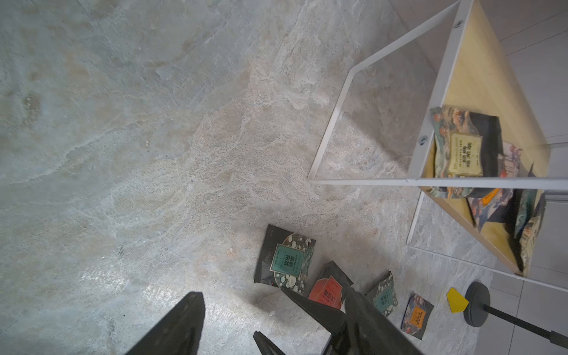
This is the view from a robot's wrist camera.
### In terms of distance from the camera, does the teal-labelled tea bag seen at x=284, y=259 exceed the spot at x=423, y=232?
nope

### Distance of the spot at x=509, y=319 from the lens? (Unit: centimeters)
It's about 48.0 cm away.

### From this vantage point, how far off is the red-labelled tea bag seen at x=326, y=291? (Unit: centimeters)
About 32.0 cm from the camera.

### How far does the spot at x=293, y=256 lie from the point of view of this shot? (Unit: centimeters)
I'd estimate 29.4 cm.

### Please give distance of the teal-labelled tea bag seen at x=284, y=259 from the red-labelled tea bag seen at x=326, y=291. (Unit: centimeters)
Around 9.6 cm, point to point.

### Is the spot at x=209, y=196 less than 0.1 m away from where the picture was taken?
nope

